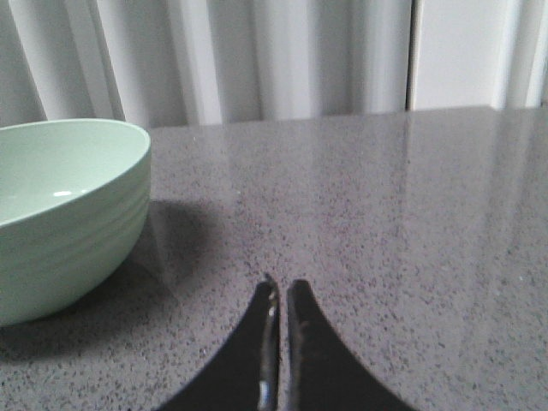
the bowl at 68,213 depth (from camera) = 8.6 in
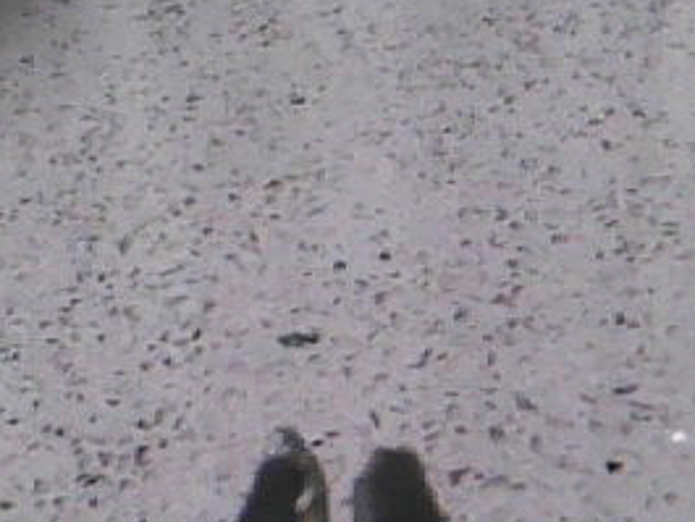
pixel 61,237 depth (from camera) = 8.6 in
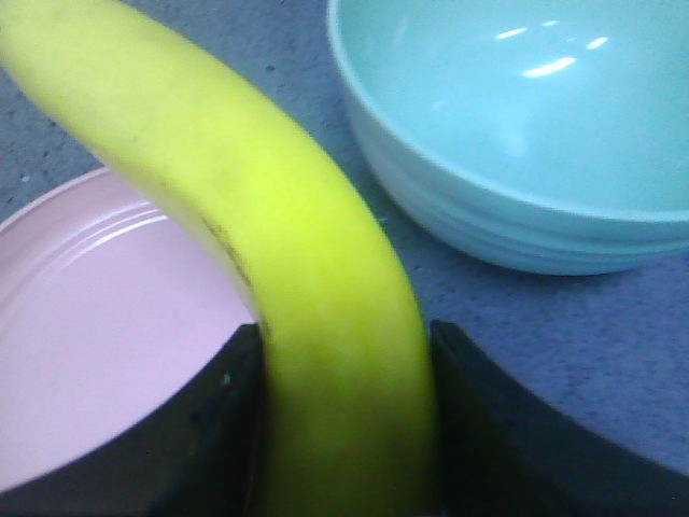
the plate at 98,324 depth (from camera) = 9.1 in
